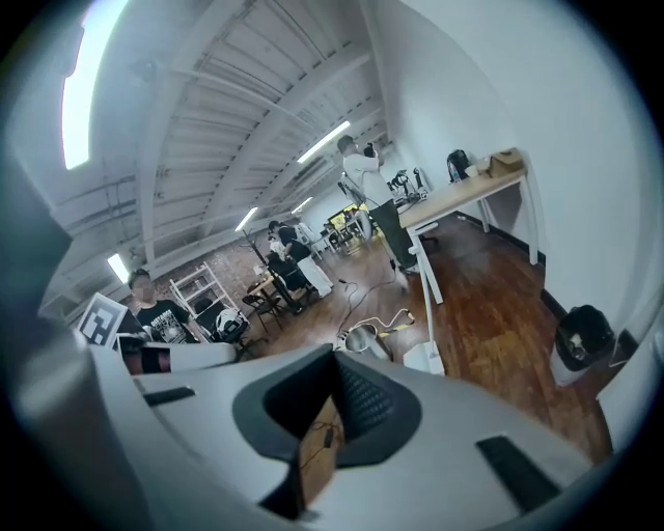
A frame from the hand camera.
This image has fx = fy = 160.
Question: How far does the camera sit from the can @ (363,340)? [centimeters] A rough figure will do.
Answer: 111 cm.

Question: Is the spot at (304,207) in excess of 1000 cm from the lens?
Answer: Nope.

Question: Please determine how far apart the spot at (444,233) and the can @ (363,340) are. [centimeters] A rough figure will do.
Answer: 214 cm.

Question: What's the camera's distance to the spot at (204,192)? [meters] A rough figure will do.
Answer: 2.55 m.

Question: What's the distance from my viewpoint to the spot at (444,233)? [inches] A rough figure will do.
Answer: 84 in.

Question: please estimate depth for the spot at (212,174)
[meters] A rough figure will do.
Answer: 2.27 m.

